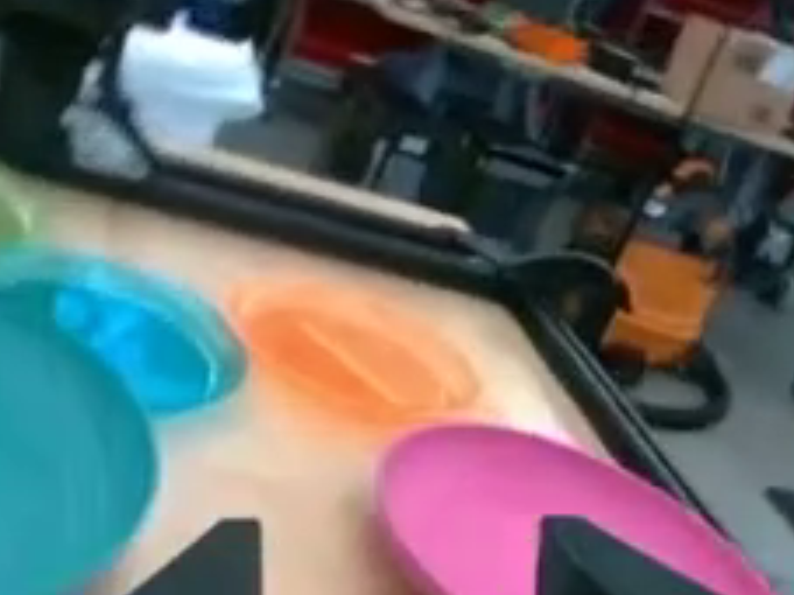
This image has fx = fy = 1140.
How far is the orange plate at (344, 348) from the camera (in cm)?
66.2
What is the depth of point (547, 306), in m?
0.817
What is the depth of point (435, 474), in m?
0.544
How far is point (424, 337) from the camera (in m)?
0.706
